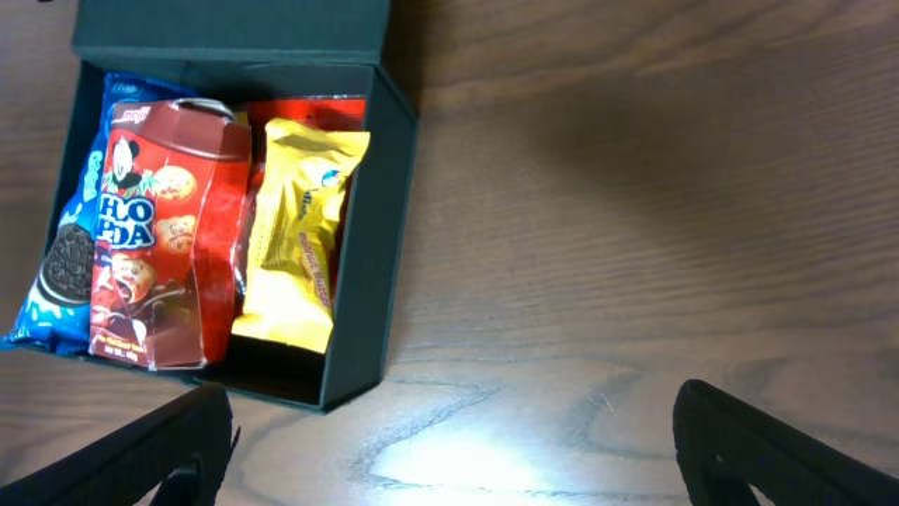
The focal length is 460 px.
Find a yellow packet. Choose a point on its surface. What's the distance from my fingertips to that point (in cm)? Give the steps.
Where the fingertips would meet: at (444, 418), depth ≈ 9.5 cm
Yellow packet: at (313, 156), depth ≈ 23.6 cm
Ahead = object depth − fingertip depth = 23.6 − 9.5 = 14.1 cm
Right of the fingertips ≈ -6.8 cm
Down from the fingertips ≈ -8.4 cm
Total distance = √(ahead² + right² + down²) = √(14.1² + (-6.8)² + (-8.4)²) = 17.8 cm
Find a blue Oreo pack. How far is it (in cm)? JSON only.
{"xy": [51, 328], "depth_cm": 25.5}
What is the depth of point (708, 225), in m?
0.27
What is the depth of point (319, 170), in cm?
23.6
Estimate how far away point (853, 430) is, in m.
0.24
